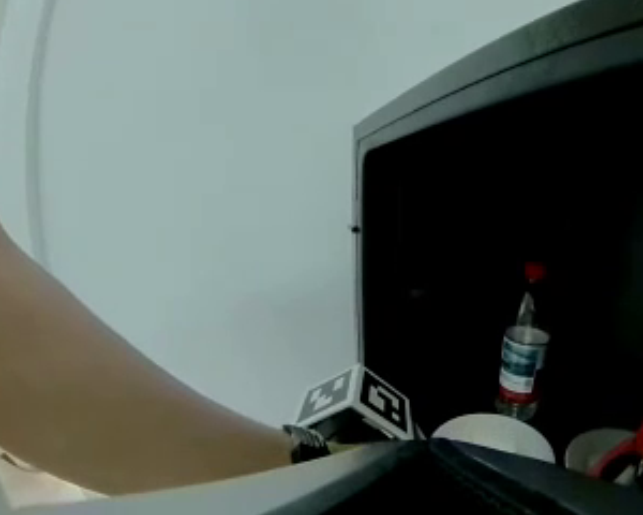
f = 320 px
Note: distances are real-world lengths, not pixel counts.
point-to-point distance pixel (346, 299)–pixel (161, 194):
39.1 cm
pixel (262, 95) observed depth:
58.6 cm
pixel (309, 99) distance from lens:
59.7 cm
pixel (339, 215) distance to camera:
63.4 cm
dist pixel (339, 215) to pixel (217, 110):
29.1 cm
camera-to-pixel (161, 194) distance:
58.5 cm
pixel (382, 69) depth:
60.5 cm
